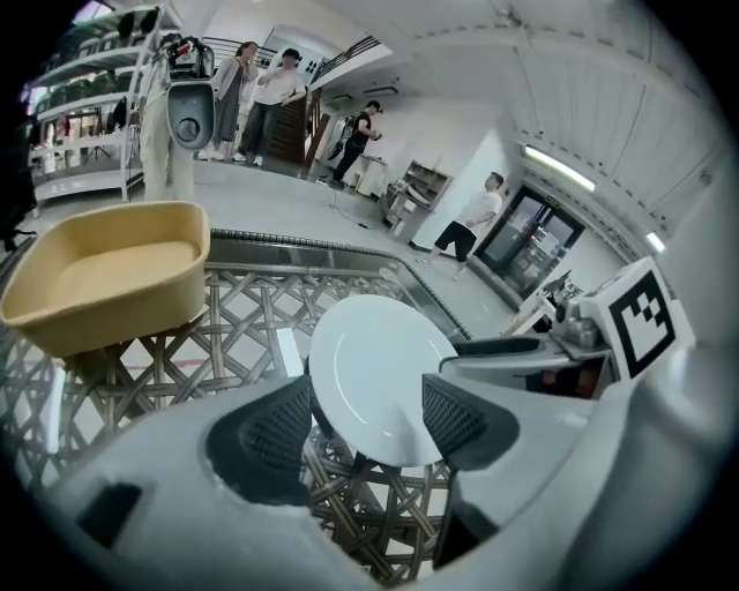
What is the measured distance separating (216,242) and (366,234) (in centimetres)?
234.4

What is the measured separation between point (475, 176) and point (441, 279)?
1849mm

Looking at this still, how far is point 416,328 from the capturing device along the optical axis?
17.6cm

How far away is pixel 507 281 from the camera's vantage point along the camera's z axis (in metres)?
3.706

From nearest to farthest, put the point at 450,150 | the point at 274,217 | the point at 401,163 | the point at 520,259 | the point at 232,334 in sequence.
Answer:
the point at 232,334 < the point at 274,217 < the point at 450,150 < the point at 401,163 < the point at 520,259

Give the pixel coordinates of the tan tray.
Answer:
(104, 271)

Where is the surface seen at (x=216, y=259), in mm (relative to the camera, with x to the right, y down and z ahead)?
(-153, -31, 141)

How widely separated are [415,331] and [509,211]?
528.6 cm

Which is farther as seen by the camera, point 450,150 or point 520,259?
point 520,259

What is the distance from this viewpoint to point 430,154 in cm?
244.3

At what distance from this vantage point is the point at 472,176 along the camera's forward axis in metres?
2.259

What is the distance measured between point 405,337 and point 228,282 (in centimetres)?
16.7

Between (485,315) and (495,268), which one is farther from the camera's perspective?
(495,268)

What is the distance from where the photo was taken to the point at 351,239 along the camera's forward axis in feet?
6.711

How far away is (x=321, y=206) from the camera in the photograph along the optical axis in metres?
2.519

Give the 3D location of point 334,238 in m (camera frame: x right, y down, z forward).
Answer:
(-0.386, -0.577, 1.870)

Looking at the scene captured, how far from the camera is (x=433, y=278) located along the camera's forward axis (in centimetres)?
230.5

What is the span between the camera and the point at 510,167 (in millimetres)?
2479
